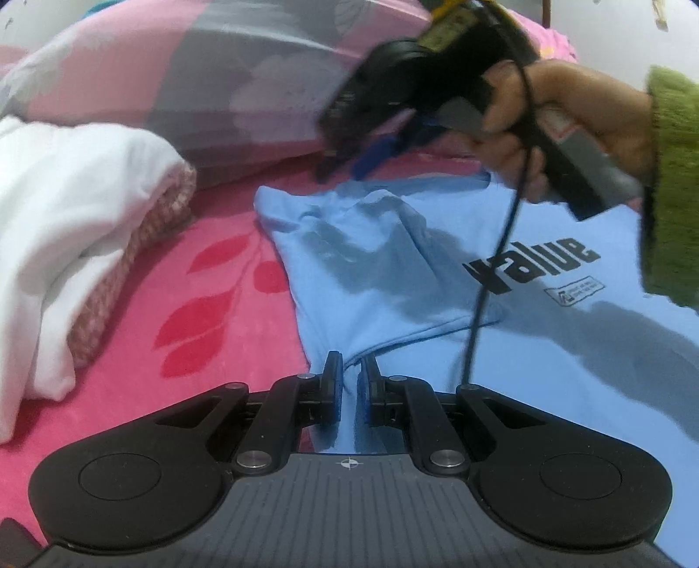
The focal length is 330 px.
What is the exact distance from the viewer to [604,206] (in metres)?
0.12

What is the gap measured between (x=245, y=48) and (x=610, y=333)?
36.9 centimetres

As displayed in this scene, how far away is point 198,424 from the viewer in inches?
3.04

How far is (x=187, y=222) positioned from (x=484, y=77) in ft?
0.93

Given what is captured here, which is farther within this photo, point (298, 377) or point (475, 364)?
point (475, 364)

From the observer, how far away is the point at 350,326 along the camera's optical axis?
17.9 cm

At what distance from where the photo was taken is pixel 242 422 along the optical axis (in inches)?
3.39

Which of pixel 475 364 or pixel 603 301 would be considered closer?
pixel 475 364

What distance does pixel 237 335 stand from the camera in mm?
173

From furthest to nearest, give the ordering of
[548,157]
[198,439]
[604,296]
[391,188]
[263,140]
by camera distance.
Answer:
[391,188], [263,140], [604,296], [548,157], [198,439]

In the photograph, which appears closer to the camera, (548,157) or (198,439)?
(198,439)

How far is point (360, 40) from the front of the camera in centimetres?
24.5

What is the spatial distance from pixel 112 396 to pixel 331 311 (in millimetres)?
133

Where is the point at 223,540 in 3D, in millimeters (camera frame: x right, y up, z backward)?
(-20, -40, -38)

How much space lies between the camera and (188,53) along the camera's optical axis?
0.21 meters

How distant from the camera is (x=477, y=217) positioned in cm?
30.8

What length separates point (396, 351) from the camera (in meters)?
0.17

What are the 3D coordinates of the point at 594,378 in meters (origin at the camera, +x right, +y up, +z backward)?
(0.139, -0.052, -0.142)

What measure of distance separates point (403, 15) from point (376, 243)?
9.02 inches

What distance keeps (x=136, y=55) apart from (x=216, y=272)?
0.746 ft

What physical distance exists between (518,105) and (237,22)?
0.25 meters

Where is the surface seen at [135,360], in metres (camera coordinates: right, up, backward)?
(-0.120, -0.041, -0.152)

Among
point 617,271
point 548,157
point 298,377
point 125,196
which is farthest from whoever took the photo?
point 617,271
